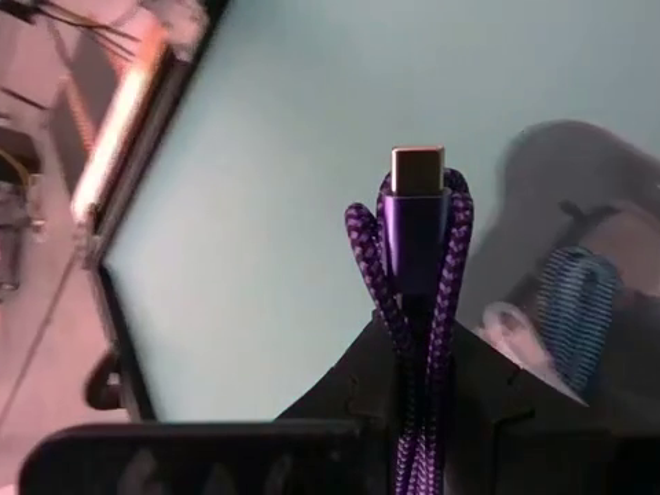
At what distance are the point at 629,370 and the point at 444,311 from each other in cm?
15.8

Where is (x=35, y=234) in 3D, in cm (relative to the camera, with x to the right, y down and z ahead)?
(-255.3, -11.2, 412.1)

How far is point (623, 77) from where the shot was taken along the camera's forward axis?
202 mm

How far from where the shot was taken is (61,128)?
3.857 meters

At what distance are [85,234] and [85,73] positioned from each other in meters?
3.536

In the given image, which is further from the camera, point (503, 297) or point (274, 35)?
point (274, 35)

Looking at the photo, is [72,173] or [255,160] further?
[72,173]

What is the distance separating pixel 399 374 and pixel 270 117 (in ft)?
1.164

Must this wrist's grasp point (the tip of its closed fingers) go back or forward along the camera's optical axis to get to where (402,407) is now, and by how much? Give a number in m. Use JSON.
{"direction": "back", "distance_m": 0.031}

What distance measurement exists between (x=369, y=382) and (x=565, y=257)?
162mm

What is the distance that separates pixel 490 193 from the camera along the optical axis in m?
0.243

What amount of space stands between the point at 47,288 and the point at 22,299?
24.09 inches

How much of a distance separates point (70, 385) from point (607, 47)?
369.4 centimetres

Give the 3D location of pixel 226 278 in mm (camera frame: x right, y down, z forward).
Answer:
(-93, 28, 414)

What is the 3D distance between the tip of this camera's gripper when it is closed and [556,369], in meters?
0.115

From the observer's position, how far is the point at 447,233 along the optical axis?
79 mm

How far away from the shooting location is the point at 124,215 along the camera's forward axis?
58.5 cm

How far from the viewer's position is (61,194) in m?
3.718

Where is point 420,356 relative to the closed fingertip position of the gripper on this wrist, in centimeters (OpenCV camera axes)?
(-0.4, 0.0, -2.7)

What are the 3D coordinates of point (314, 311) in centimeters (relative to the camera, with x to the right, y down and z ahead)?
(-1.1, 4.7, 33.0)

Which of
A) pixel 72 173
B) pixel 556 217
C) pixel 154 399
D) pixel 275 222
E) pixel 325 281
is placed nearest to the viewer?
pixel 556 217

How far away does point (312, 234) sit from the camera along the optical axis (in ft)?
1.116

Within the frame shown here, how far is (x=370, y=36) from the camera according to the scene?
1.062 feet

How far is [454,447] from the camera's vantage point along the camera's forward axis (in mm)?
74

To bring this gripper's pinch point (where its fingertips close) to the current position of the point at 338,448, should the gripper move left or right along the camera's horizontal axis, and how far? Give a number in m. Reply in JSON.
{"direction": "left", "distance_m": 0.020}

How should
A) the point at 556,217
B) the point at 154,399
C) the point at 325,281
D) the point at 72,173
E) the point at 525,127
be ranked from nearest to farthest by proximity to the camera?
the point at 556,217 < the point at 525,127 < the point at 325,281 < the point at 154,399 < the point at 72,173

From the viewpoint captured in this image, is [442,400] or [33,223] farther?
[33,223]
